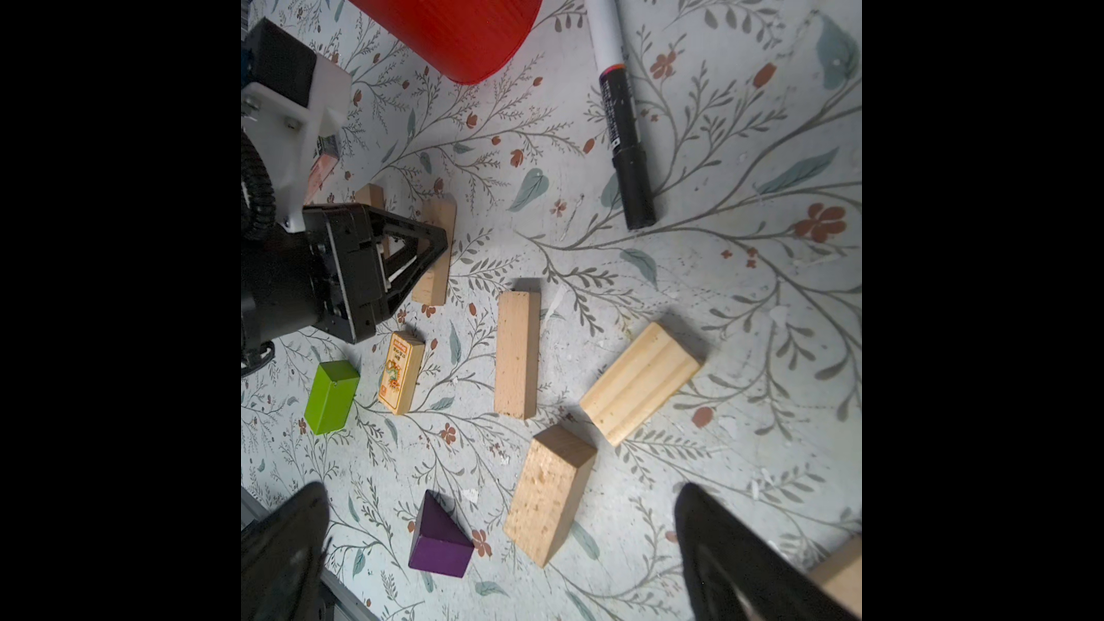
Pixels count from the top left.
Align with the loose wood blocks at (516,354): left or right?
Right
